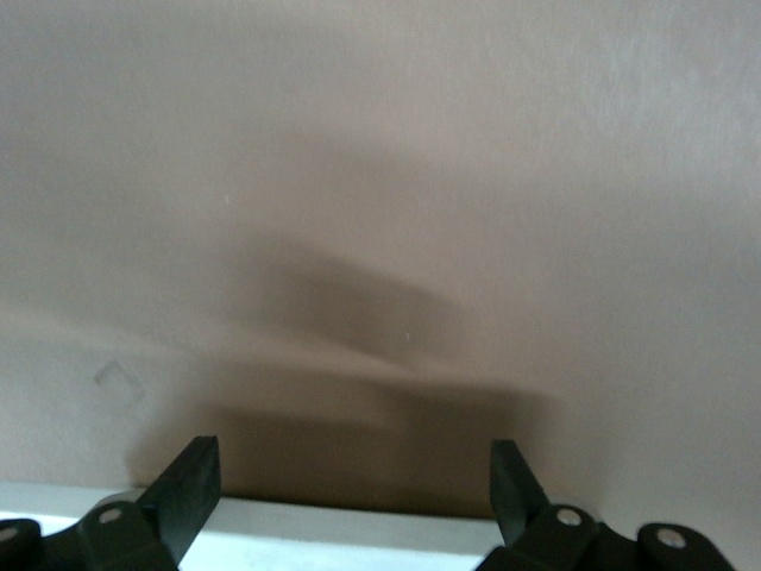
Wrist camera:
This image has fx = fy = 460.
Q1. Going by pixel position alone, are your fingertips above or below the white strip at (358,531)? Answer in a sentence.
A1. In the shot, the fingertips are above the white strip at (358,531).

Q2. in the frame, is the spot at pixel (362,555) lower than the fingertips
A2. Yes.

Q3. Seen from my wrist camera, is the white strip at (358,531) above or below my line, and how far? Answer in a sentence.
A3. In the gripper frame, the vertical correction needed to align with the white strip at (358,531) is 7.4 cm down.

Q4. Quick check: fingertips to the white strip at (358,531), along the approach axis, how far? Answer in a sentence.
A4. Measured along the approach axis, the fingertips are short of the white strip at (358,531) by 7.6 cm.

